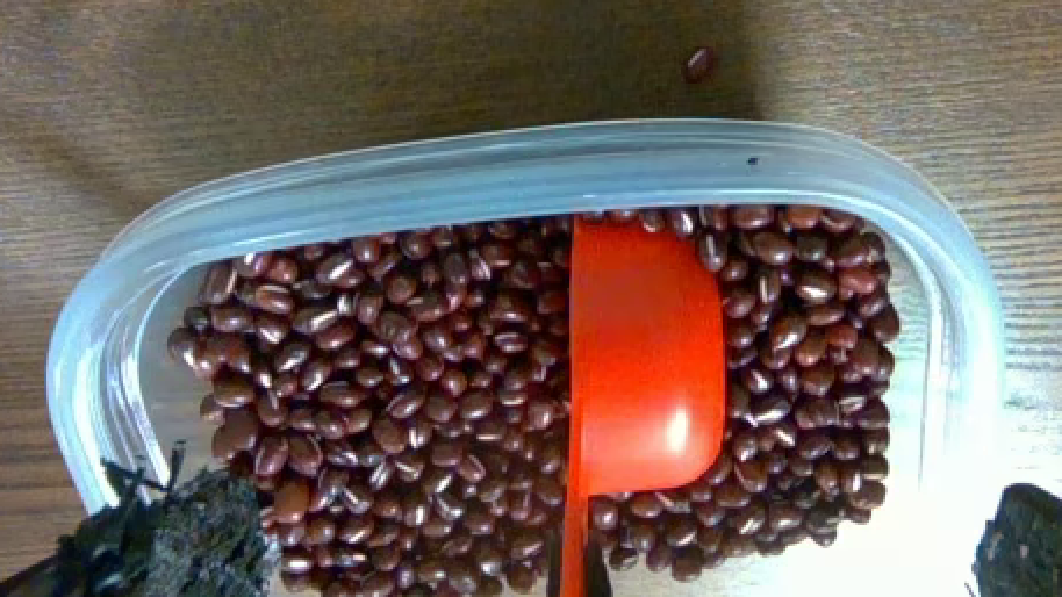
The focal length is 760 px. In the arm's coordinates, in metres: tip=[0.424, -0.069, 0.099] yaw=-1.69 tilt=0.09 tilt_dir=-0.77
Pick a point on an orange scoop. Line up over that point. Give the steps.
Orange scoop: pixel (647, 303)
Where the gripper would land: (620, 349)
Gap right in the picture ≈ 0.004 m
Gap up in the picture ≈ 0.007 m
Picture right, in the arm's axes = (cos(yaw), sin(yaw)) = (cos(-1.69), sin(-1.69)) = (-0.119, -0.993)
Picture up, in the arm's axes = (-sin(yaw), cos(yaw)) = (0.993, -0.119)
Move = gap right * picture right + gap up * picture up = 0.004 * (-0.119, -0.993) + 0.007 * (0.993, -0.119) = (0.006, -0.005) m
Goal = tip + move = (0.424, -0.069) + (0.006, -0.005) = (0.430, -0.074) m
Distance to move = sqrt(0.006^2 + (-0.005)^2) = 0.008 m
Lined up already (within 0.02 m)? 0.008 < 0.02, so yes
